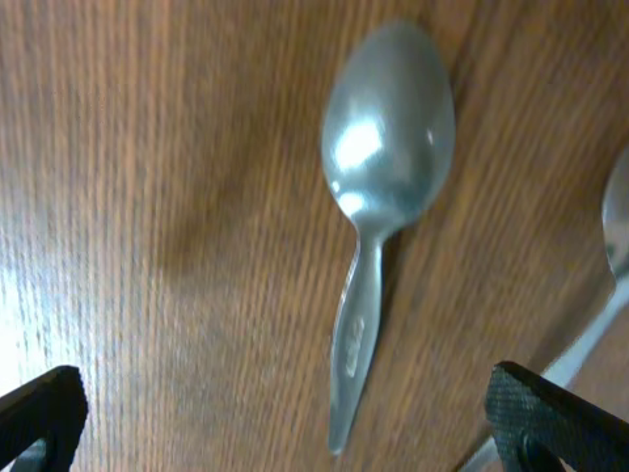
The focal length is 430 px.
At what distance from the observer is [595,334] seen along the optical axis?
0.141 meters

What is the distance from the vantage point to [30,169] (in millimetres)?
96

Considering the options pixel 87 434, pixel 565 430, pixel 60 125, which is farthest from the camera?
pixel 87 434

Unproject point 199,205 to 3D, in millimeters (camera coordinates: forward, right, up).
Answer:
(106, -29, 8)

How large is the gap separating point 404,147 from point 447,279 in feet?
0.149

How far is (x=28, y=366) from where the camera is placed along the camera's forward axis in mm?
118

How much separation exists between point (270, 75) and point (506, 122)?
59mm

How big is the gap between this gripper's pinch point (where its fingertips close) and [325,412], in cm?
5.1

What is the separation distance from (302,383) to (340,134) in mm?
78

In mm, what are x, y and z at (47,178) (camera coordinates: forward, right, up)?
(98, -64, 14)

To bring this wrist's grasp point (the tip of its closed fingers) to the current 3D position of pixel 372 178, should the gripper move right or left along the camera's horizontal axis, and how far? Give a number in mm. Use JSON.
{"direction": "right", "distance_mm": 20}

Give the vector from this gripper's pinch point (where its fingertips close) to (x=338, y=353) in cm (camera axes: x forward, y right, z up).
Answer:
(3.4, 1.4, -0.1)

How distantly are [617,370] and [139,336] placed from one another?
0.513 feet

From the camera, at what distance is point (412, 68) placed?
9.5 centimetres

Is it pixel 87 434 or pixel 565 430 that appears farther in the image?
pixel 87 434

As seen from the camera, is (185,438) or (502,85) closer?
(502,85)

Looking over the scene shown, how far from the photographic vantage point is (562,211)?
4.75 inches

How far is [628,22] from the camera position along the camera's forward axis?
102mm

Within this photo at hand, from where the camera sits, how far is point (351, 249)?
0.382 ft

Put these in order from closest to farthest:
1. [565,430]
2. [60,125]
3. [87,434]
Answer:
[565,430]
[60,125]
[87,434]

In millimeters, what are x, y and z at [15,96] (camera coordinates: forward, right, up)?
(90, -66, 31)

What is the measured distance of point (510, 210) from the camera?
4.65 inches

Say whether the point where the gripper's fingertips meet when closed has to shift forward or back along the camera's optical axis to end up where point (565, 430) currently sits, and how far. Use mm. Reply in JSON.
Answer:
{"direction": "back", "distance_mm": 22}

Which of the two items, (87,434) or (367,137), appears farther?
(87,434)

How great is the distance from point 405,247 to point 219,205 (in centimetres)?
5.1

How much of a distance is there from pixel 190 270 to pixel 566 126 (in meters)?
0.104

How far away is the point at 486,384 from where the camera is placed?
14.4 centimetres
